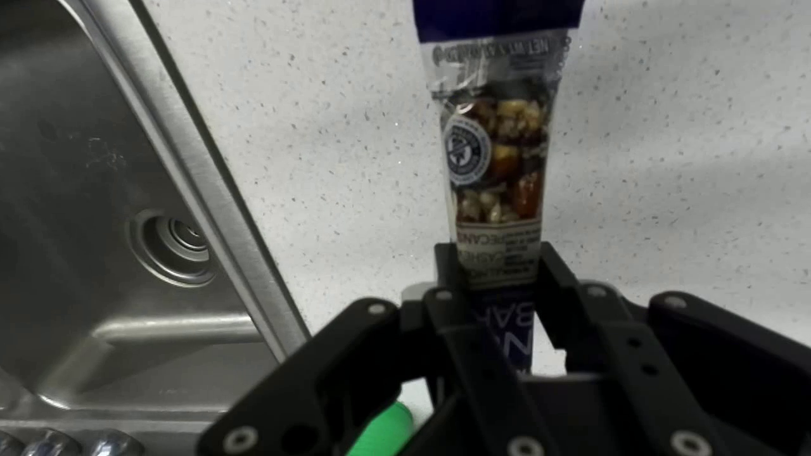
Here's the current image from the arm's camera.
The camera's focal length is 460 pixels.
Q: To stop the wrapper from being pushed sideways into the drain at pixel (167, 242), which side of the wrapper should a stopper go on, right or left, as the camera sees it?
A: left
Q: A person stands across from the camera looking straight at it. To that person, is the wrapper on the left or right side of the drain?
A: left
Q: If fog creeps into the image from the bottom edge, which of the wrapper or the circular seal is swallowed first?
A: the circular seal
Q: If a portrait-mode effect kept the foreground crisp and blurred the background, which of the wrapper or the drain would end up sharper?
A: the wrapper
